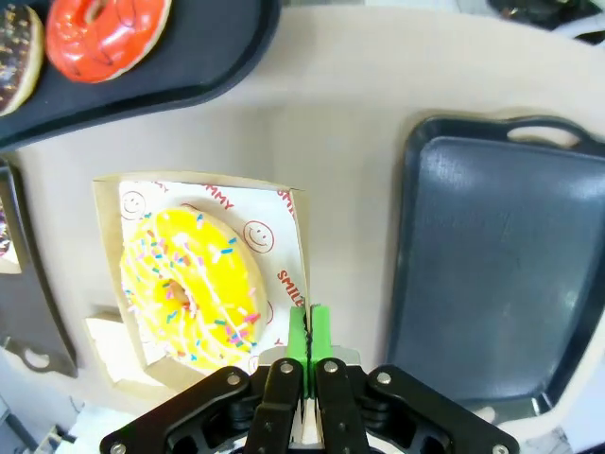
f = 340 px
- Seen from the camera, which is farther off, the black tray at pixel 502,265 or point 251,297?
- The black tray at pixel 502,265.
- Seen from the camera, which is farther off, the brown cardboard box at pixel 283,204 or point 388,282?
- Point 388,282.
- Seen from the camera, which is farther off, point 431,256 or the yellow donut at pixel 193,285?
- Point 431,256.
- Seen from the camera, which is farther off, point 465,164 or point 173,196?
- Point 465,164.
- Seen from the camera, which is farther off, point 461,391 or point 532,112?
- Point 461,391.
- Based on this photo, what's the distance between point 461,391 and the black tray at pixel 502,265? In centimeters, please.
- 18.9 cm.
